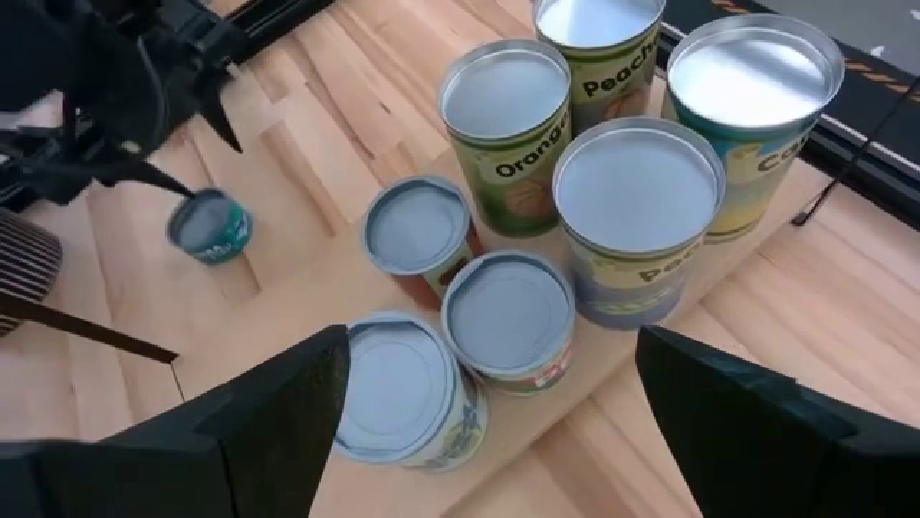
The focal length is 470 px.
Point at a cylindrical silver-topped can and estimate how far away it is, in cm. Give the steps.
Pixel: (640, 173)
Opposite edges: (568, 235), (720, 203)
Size in the image = √((720 - 568)² + (235 - 203)²) = 155 px
True size ≈ 6.0 cm
Depth = focal length · true size / size in the image = 470 · 6.0 / 155 = 18.2 cm
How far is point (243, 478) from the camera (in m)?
0.06
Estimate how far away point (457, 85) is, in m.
0.25
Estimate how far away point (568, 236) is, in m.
0.20
